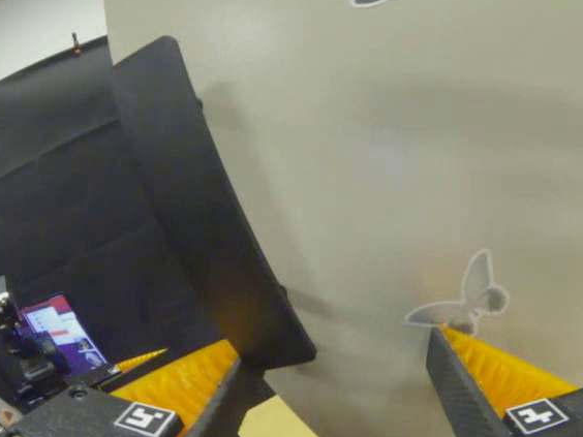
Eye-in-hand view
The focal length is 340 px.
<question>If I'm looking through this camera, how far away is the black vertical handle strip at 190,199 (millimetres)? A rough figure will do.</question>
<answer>108 mm</answer>
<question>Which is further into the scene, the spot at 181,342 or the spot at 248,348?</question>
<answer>the spot at 181,342</answer>
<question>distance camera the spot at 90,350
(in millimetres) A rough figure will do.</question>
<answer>800 mm</answer>
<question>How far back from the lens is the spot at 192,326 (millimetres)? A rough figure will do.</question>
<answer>771 mm</answer>
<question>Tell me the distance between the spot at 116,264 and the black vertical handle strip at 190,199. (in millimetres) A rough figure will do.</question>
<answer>928 mm</answer>
